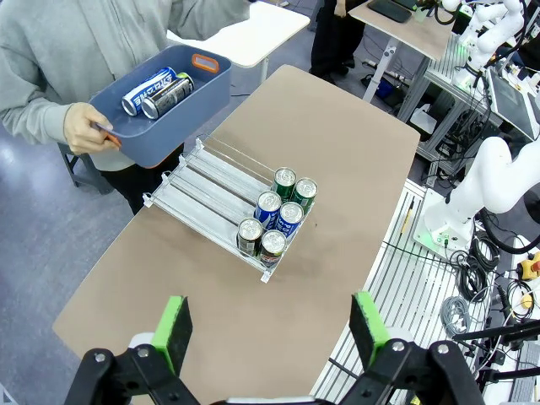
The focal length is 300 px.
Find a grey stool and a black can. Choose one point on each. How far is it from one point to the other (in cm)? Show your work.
Grey stool: pixel (94, 180), depth ≈ 161.5 cm
Black can: pixel (250, 228), depth ≈ 63.3 cm
Gap in the image plane ≈ 104.0 cm
Depth gap = 161.5 - 63.3 = 98.2 cm
Straight-line distance = √(gap in the image plane² + depth gap²) = √(104.0² + 98.2²) = 143.0 cm
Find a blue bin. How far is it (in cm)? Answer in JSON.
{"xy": [147, 139], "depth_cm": 51.6}
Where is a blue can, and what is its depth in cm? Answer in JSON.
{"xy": [132, 101], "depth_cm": 56.3}
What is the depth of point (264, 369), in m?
0.61
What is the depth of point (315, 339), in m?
0.66
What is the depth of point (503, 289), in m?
0.85
